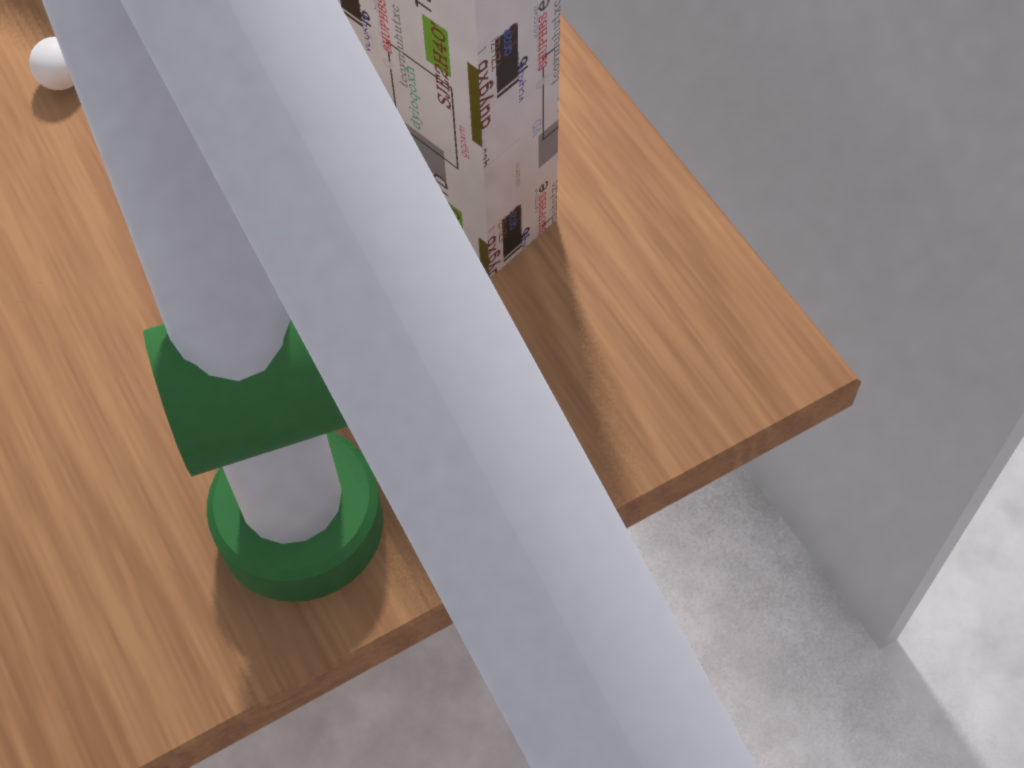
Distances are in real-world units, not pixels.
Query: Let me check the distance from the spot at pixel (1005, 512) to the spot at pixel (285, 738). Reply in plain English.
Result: The estimated distance from the spot at pixel (285, 738) to the spot at pixel (1005, 512) is 735 mm.
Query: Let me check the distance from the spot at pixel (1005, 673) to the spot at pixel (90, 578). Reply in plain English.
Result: The estimated distance from the spot at pixel (90, 578) to the spot at pixel (1005, 673) is 933 mm.
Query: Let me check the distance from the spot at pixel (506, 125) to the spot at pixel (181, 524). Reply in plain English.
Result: The estimated distance from the spot at pixel (181, 524) to the spot at pixel (506, 125) is 260 mm.
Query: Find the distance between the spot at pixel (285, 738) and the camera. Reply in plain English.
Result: The estimated depth of the spot at pixel (285, 738) from the camera is 1317 mm.
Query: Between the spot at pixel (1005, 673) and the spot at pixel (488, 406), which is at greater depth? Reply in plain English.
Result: Measured from the camera, the farther of the spot at pixel (1005, 673) and the spot at pixel (488, 406) is the spot at pixel (1005, 673).
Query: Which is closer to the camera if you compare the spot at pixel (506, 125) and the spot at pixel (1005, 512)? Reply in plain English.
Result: Depth-wise, of the spot at pixel (506, 125) and the spot at pixel (1005, 512), the nearer is the spot at pixel (506, 125).
